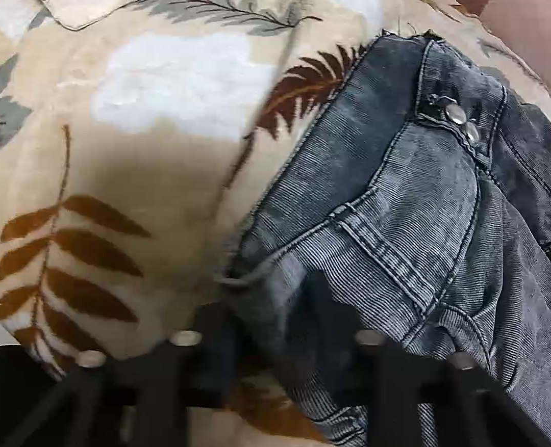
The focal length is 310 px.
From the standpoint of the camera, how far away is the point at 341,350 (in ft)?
0.271

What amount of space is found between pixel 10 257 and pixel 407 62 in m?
0.261

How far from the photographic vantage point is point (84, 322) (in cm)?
10.3

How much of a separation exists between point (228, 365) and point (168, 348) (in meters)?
0.017

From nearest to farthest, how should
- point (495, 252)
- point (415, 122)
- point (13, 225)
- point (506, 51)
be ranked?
1. point (13, 225)
2. point (495, 252)
3. point (415, 122)
4. point (506, 51)

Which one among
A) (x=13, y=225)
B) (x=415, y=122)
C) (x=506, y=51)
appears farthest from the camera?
(x=506, y=51)

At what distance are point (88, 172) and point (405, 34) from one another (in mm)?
283

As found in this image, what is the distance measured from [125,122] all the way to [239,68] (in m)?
0.071

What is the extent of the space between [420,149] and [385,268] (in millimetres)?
78

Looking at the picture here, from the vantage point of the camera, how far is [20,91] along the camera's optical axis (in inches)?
4.91

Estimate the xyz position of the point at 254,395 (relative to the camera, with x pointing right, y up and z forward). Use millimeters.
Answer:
(-8, -68, 110)

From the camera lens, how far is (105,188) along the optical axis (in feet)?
0.392

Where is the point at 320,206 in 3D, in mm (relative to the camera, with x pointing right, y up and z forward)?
(20, 8, 138)

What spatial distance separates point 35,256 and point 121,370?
76 mm

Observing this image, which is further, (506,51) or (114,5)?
(506,51)

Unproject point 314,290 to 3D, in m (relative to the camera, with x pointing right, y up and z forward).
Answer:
(0.014, -0.025, 0.113)

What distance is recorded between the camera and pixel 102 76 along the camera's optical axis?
139 millimetres

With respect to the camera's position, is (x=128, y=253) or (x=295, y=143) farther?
(x=295, y=143)

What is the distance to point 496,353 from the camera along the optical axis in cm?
11.9

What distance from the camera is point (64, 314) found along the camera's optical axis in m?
0.102

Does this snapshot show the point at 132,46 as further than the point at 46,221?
Yes

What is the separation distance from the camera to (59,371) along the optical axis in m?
0.097

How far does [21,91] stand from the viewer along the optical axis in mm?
125
